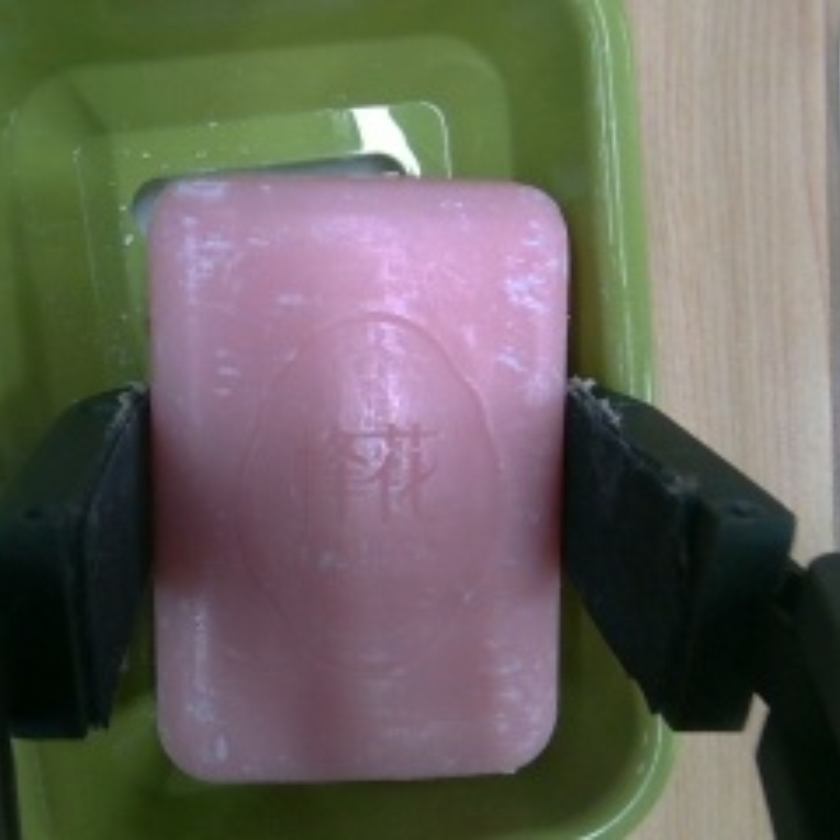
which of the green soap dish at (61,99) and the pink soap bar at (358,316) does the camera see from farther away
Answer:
The green soap dish.
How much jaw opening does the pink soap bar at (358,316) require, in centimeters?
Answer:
4.3 centimeters.
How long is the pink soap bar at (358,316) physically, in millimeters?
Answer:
64 millimeters.
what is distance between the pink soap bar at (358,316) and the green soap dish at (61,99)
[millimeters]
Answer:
63 millimeters.
